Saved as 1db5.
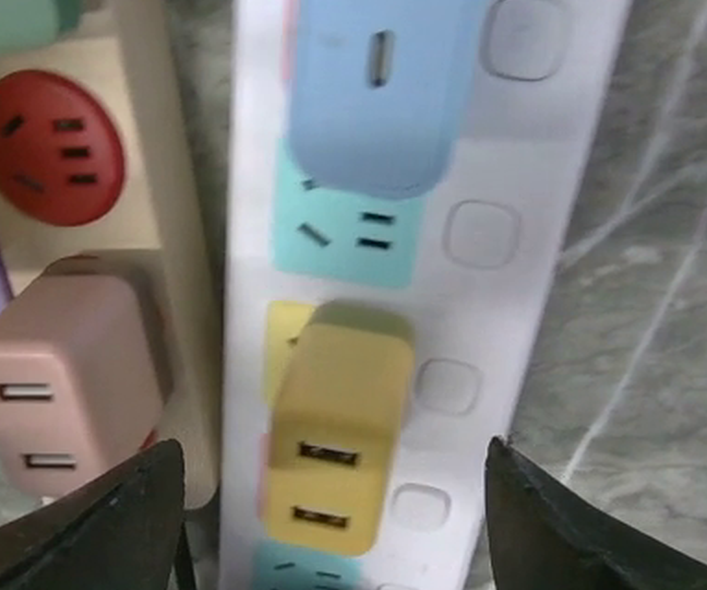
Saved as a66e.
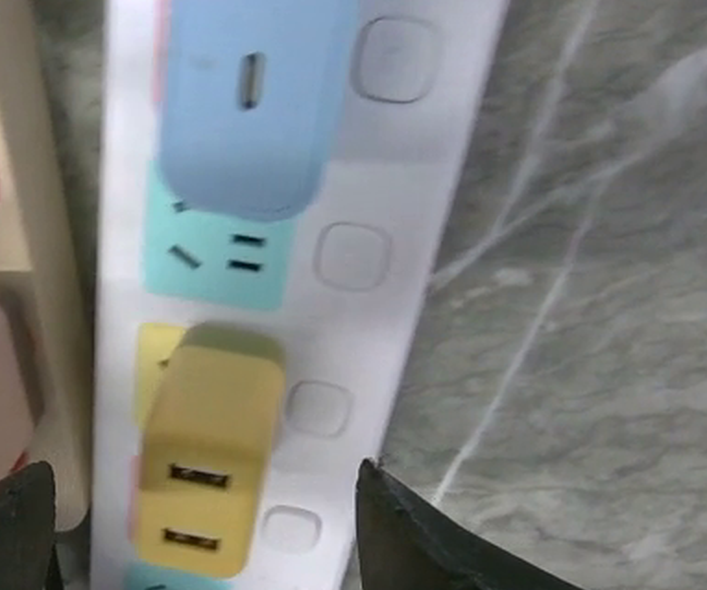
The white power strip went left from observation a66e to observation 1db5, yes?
no
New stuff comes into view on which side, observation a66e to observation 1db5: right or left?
left
